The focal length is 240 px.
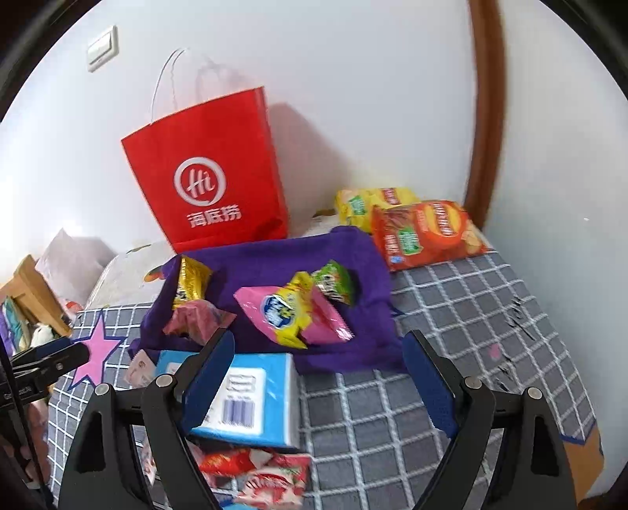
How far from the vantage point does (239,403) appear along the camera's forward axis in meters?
0.18

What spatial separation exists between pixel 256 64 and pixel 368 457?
573mm

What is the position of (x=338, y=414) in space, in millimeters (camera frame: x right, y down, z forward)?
(20, 153, 216)

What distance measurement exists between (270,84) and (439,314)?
45.9 cm

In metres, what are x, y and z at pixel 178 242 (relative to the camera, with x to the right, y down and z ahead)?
(-0.260, -0.046, 0.392)

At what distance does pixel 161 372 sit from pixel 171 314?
0.14 meters

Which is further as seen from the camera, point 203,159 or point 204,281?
point 204,281

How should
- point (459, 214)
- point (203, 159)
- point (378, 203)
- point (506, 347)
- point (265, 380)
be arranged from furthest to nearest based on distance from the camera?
point (378, 203) > point (459, 214) > point (203, 159) > point (506, 347) > point (265, 380)

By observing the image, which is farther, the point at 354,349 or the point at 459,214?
the point at 459,214

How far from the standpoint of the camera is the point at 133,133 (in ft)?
0.78

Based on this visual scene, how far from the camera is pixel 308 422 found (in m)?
0.21

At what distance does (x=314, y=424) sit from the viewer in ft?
0.69

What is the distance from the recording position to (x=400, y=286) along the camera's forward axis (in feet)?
1.08

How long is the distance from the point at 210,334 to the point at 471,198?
24.92 inches

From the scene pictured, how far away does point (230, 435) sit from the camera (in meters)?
0.16

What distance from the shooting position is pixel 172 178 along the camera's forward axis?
303 millimetres

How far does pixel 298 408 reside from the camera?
0.22 meters
